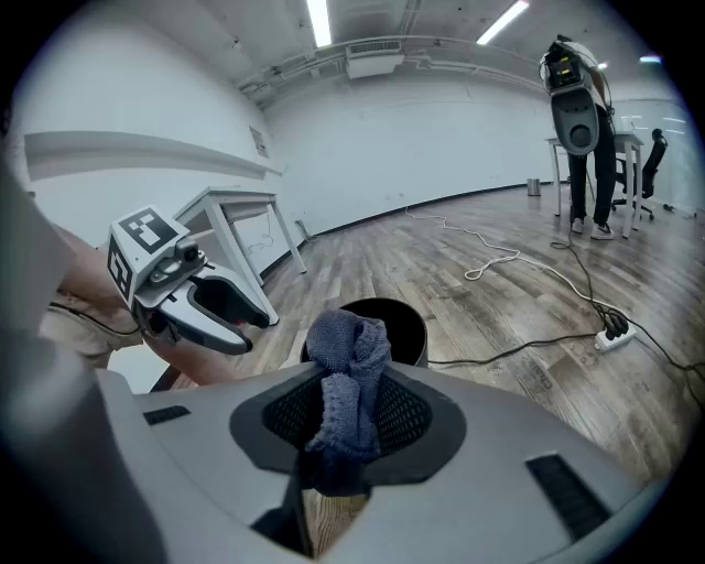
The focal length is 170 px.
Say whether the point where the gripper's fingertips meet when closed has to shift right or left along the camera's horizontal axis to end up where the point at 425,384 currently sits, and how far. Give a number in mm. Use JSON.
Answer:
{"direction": "right", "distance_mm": 42}

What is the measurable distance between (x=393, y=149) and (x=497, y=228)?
2.559 m

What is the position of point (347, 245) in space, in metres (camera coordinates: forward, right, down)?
(2.001, -0.036, -0.412)

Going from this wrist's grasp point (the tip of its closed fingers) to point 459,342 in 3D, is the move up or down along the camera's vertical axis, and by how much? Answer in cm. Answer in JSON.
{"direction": "down", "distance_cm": 14.6}

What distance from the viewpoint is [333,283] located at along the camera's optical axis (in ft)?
3.757

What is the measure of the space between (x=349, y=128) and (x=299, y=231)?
2.200 metres

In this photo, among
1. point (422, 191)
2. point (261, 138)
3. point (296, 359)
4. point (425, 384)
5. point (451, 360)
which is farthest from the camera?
point (422, 191)

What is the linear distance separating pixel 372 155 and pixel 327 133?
940 mm

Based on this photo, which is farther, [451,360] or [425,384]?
[451,360]

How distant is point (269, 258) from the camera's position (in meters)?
2.043

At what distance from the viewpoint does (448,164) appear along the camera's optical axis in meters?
2.681

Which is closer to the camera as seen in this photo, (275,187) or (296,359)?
(296,359)

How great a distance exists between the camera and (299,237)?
3.032 metres

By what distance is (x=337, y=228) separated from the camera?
3.283 m

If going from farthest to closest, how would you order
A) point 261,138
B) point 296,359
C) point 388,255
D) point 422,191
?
point 422,191
point 261,138
point 388,255
point 296,359

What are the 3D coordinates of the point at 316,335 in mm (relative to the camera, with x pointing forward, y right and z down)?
(103, -22, 36)

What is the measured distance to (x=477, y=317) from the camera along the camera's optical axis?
19.54 inches

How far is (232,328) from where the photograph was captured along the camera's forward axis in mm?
143

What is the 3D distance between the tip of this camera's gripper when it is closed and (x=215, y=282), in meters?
0.182

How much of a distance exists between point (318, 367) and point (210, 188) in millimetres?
867

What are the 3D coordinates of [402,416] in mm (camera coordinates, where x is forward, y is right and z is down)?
(67, 26, 69)

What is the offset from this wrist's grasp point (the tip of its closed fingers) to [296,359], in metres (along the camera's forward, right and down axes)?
(0.489, -0.202, 0.263)

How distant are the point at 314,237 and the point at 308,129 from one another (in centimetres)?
211.9

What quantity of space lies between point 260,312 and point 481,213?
2.319 meters

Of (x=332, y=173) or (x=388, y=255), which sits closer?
(x=388, y=255)

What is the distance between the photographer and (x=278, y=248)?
2.312m

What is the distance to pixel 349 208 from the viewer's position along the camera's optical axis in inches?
122.98
